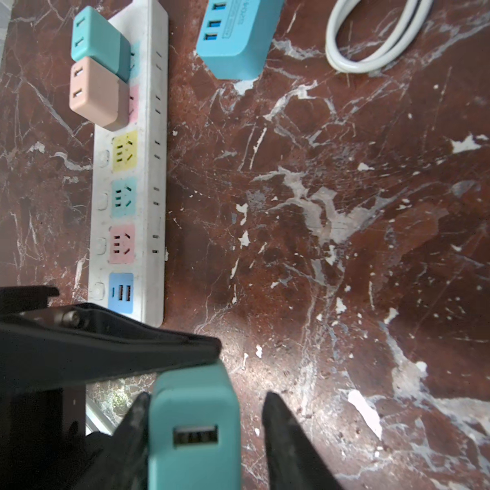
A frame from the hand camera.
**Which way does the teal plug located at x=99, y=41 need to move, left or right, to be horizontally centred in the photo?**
right

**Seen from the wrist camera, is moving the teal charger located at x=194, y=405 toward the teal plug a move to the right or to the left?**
left

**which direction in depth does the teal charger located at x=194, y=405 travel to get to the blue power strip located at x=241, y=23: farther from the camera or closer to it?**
farther

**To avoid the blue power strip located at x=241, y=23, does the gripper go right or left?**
left

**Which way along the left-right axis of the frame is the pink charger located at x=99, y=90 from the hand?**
left

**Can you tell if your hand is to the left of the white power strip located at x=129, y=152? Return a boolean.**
false

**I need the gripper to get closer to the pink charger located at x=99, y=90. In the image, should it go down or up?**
up

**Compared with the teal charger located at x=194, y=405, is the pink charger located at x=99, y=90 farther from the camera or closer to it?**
farther

